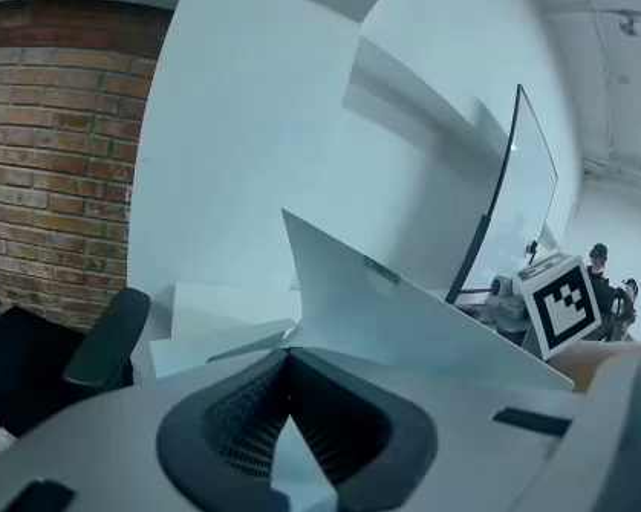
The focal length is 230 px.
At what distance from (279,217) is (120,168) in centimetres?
46.8

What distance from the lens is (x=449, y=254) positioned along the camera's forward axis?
53.08 inches

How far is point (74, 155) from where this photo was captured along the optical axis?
37.1 centimetres

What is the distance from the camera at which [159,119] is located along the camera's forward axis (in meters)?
0.332

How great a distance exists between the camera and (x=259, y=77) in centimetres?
38.6

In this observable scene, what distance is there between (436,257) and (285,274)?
1.017m

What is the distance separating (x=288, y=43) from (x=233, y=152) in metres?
0.274

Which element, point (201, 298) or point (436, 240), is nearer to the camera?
point (201, 298)

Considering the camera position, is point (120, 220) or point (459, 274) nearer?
point (120, 220)

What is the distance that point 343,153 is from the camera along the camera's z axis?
74.8cm

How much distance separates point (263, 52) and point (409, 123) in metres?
0.669

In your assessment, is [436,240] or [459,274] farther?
[436,240]

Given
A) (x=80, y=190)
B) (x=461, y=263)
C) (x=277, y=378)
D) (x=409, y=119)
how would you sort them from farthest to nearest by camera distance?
(x=461, y=263), (x=409, y=119), (x=80, y=190), (x=277, y=378)

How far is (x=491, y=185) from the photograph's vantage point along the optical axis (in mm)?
1331

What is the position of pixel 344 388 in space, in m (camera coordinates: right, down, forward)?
(0.009, 0.046, 0.075)

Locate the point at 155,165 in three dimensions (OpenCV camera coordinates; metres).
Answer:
(-0.322, -0.178, 0.362)

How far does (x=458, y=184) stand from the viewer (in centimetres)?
113.6

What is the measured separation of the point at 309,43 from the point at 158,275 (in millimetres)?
638

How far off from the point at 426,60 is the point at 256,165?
0.663 meters

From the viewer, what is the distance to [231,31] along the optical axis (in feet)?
1.043

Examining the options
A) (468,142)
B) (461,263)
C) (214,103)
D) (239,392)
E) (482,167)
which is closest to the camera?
(239,392)

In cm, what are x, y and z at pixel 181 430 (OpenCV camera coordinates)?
(-3.4, 4.7, 4.6)

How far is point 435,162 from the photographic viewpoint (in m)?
0.986
